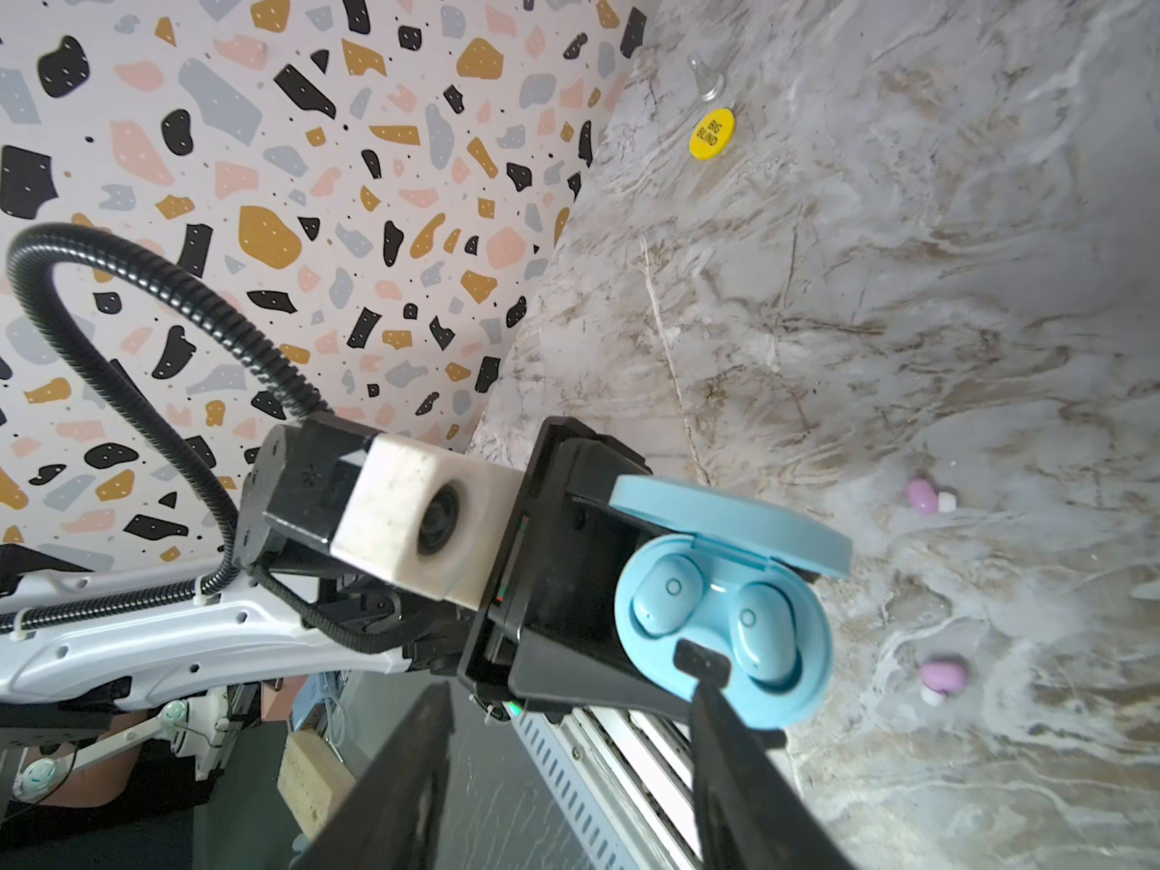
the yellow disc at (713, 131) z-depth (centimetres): 51.2
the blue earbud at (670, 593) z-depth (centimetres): 13.6
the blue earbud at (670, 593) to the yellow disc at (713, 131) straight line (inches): 20.5
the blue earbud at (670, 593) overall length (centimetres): 2.3
